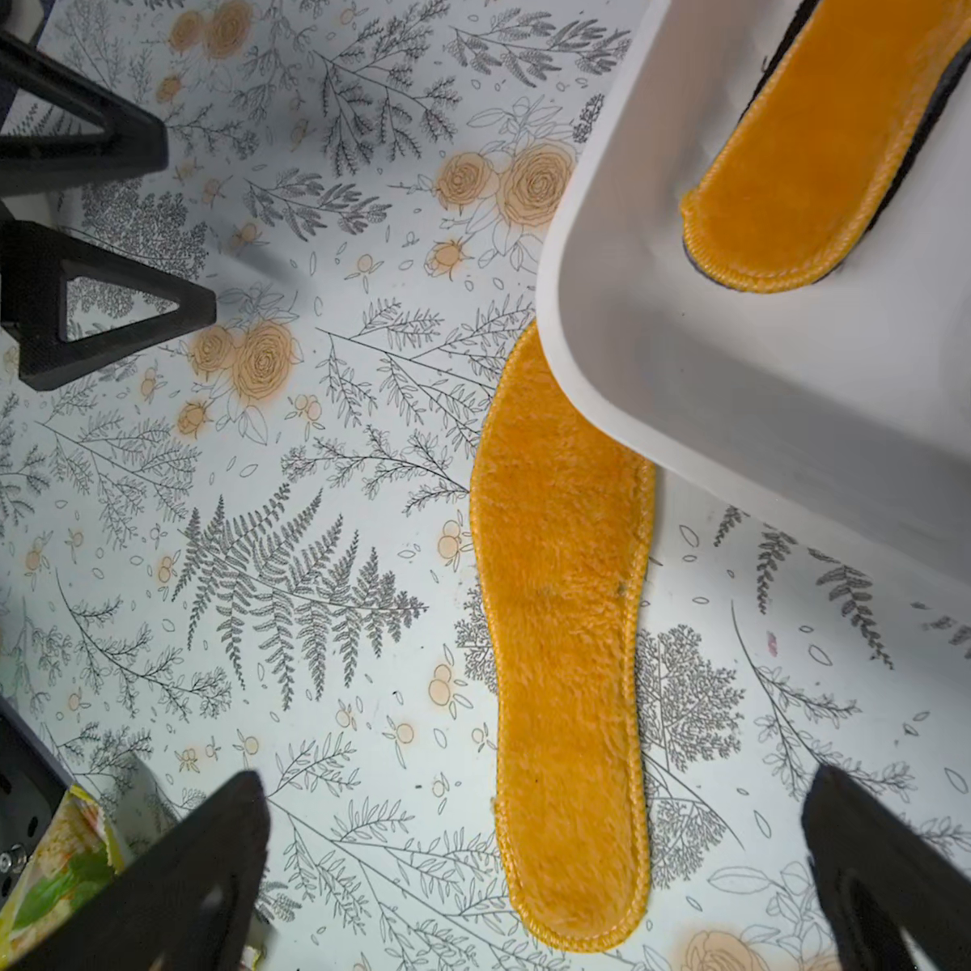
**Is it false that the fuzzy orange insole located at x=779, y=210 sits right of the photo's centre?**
no

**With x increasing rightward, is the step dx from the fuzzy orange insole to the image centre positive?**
no

